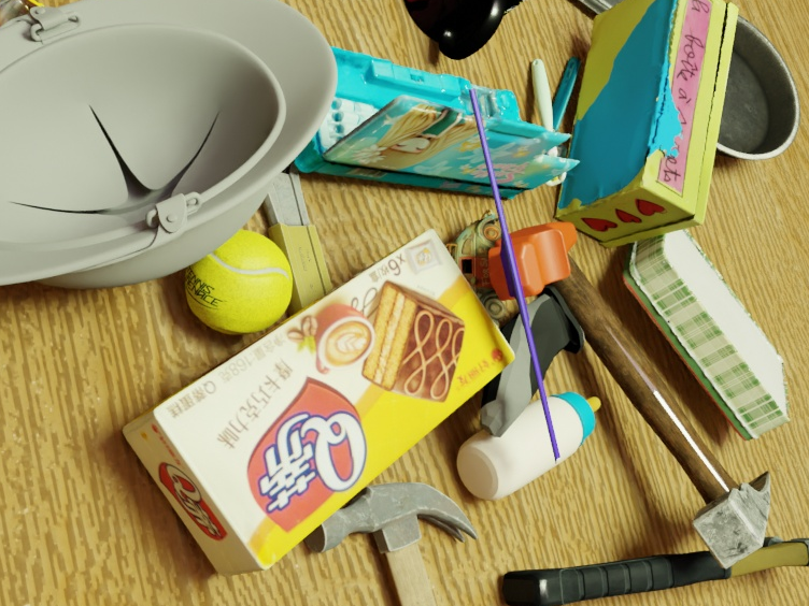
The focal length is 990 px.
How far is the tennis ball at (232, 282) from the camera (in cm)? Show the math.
Edges: (184, 282), (293, 282)
True size across the view ≈ 6.8 cm
Size in pixels = 293 − 184 = 109 px
Depth = focal length × true size / size in pixels = 990 × 6.8 / 109 = 61.8 cm
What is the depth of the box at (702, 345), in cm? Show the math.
Edges: (644, 240), (781, 425)
True size across the view ≈ 21.0 cm
Size in pixels = √((781 − 644)² + (425 − 240)²) = 230 px
Depth = focal length × true size / size in pixels = 990 × 21.0 / 230 = 90.4 cm
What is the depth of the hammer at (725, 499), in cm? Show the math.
Edges: (571, 260), (744, 557)
True size across the view ≈ 29.1 cm
Size in pixels = √((744 − 571)² + (557 − 260)²) = 344 px
Depth = focal length × true size / size in pixels = 990 × 29.1 / 344 = 83.7 cm
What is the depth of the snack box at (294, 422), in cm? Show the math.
Edges: (172, 511), (484, 308)
True size across the view ≈ 23.3 cm
Size in pixels = √((484 − 172)² + (511 − 308)²) = 372 px
Depth = focal length × true size / size in pixels = 990 × 23.3 / 372 = 62.0 cm
